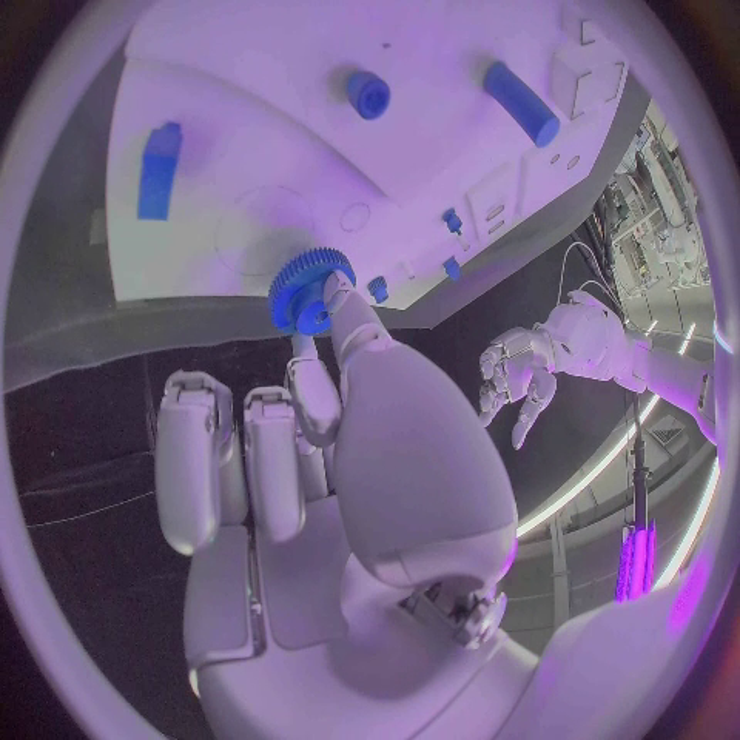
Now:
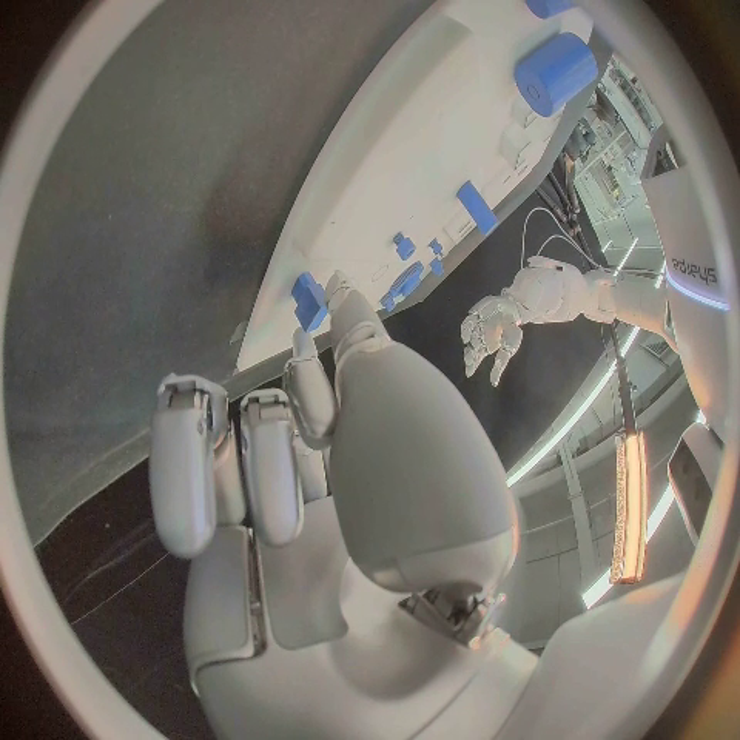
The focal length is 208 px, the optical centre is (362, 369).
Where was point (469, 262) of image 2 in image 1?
[493, 296]
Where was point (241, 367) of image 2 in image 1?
[123, 295]
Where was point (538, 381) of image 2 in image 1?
[547, 447]
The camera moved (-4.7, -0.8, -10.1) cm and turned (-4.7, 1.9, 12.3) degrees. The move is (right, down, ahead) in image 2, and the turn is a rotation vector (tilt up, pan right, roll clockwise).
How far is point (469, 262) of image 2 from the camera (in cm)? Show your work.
Match in image 1: (493, 296)
Lens distortion: too large to triangulate
Depth ≈ 72.7 cm
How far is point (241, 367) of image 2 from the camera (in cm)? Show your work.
Match in image 1: (123, 295)
Lens distortion: too large to triangulate
Depth ≈ 16.7 cm
